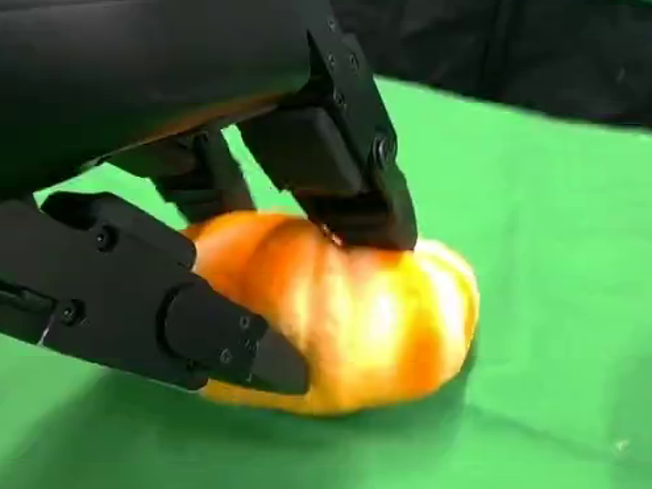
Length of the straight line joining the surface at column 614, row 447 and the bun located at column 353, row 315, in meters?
About 0.094 m

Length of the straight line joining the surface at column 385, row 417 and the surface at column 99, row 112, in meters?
About 0.133 m

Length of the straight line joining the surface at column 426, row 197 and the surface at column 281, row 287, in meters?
About 0.176 m

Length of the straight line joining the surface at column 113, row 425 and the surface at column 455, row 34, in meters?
About 0.697 m

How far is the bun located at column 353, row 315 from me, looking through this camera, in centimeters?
About 14.4 cm

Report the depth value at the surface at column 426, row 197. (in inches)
About 11.7 in

